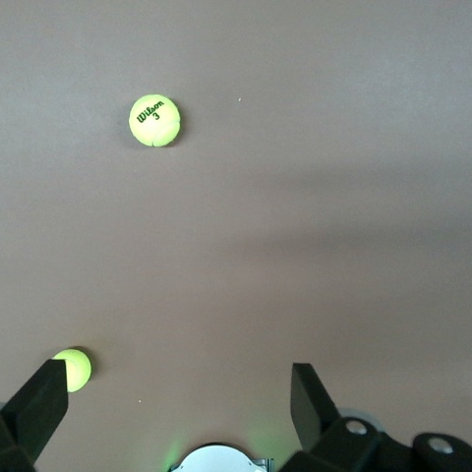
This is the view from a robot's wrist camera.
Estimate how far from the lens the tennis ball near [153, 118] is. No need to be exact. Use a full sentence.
The photo places the tennis ball near [153, 118] at a depth of 493 mm.

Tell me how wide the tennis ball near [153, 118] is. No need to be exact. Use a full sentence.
The true width of the tennis ball near [153, 118] is 66 mm.

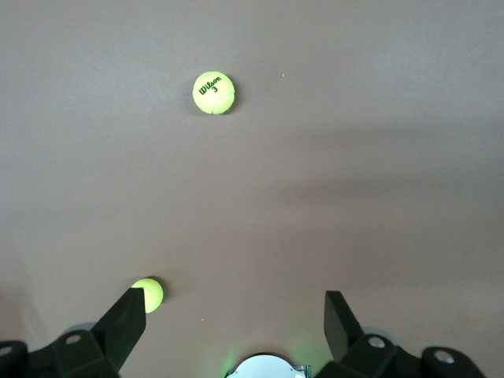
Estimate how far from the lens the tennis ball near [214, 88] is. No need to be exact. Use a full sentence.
The photo places the tennis ball near [214, 88] at a depth of 480 mm.

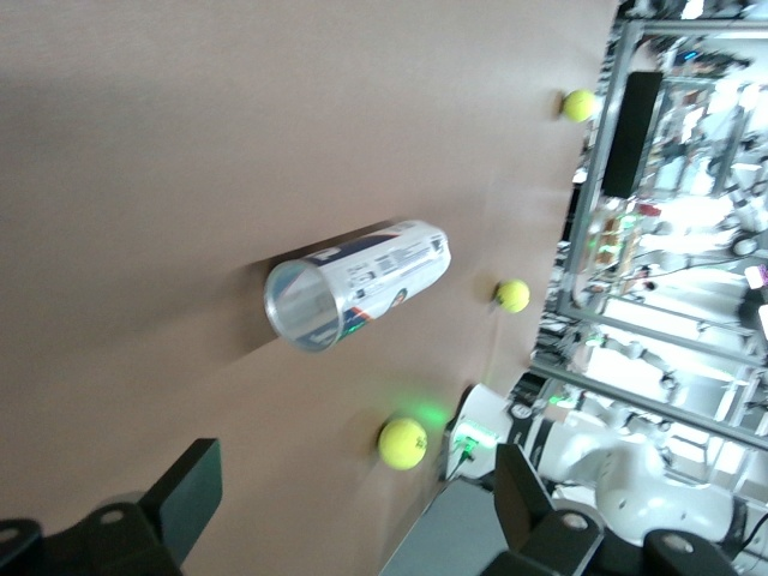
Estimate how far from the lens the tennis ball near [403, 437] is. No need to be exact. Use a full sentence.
The photo places the tennis ball near [403, 437] at a depth of 632 mm.

